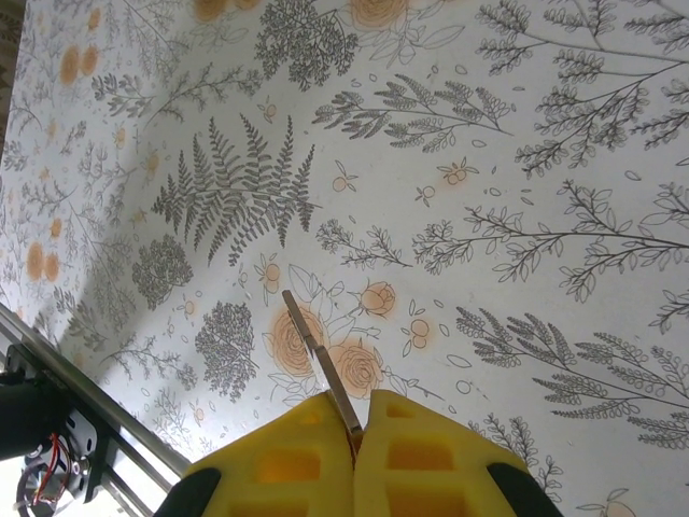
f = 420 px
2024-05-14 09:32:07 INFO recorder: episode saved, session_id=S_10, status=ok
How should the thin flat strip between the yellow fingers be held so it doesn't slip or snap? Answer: Firmly but gently
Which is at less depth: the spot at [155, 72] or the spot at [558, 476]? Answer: spot at [558, 476]
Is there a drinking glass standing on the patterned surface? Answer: No, there is no drinking glass on it.
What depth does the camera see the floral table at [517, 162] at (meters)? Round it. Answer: 0.18
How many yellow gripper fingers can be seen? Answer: Two
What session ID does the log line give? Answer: S_10
